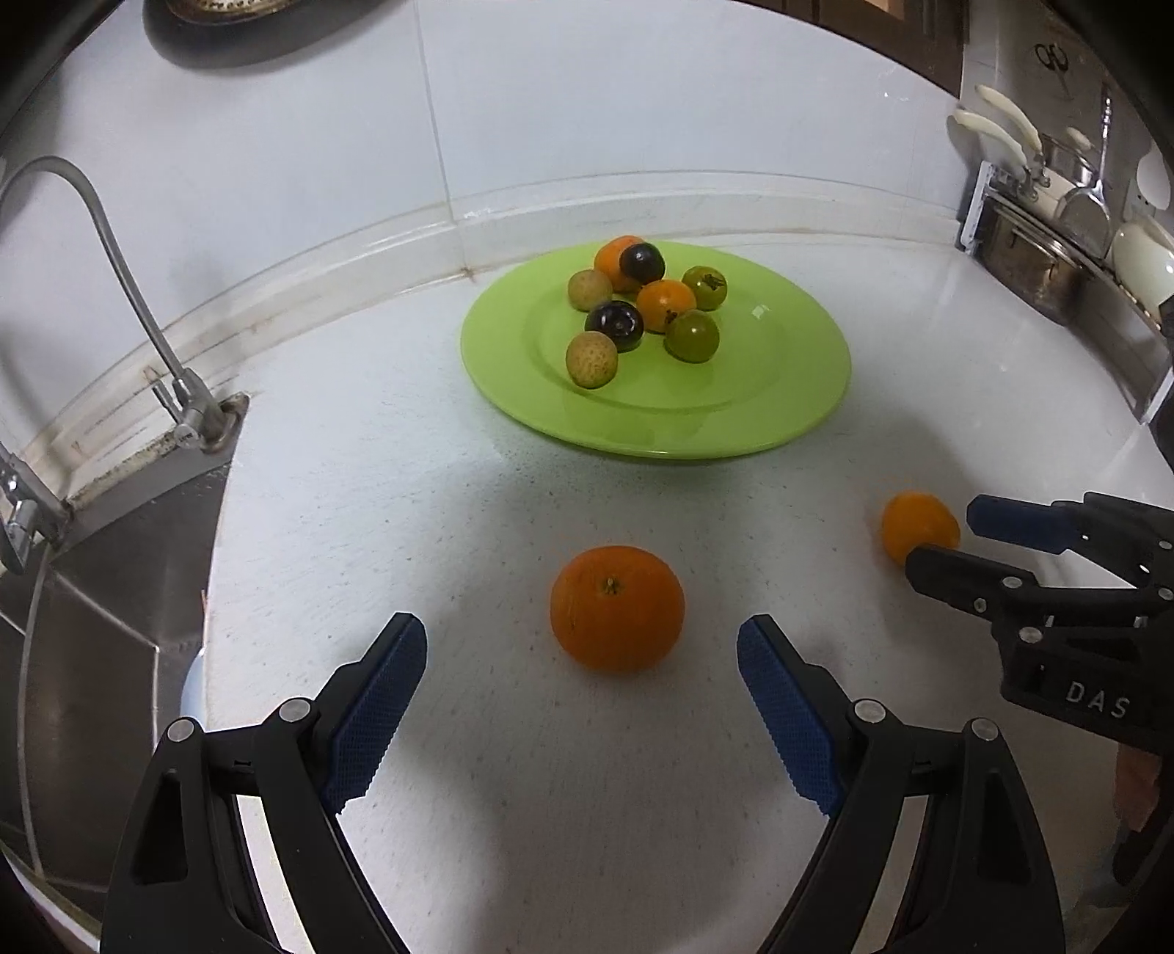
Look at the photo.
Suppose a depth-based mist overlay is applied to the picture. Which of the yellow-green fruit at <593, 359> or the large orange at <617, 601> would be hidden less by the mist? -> the large orange
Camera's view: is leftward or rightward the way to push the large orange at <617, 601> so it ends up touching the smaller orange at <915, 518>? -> rightward
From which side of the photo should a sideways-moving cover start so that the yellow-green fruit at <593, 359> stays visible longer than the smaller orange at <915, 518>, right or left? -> right
